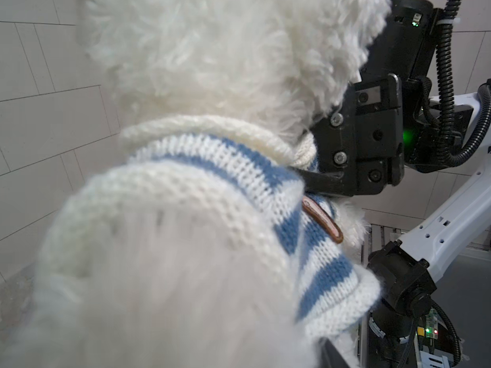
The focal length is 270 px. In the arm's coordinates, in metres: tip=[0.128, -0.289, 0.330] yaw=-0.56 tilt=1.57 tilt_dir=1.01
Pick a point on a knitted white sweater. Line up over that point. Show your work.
Knitted white sweater: pixel (209, 147)
Where the gripper would land: below the image
Gap right in the image ≈ -0.010 m
Gap up in the image ≈ 0.012 m
Image right, in the arm's axes = (cos(yaw), sin(yaw)) = (cos(-0.56), sin(-0.56)) = (0.847, -0.531)
Image up, in the arm's axes = (-sin(yaw), cos(yaw)) = (0.531, 0.847)
Move = gap right * image right + gap up * image up = -0.010 * (0.847, -0.531) + 0.012 * (0.531, 0.847) = (-0.002, 0.015) m
New position = tip + move = (0.128, -0.289) + (-0.002, 0.015) = (0.126, -0.274) m
Length of the move = sqrt((-0.002)^2 + 0.015^2) = 0.015 m
Lined up to begin with (within 0.02 m)? 0.015 < 0.02, so yes
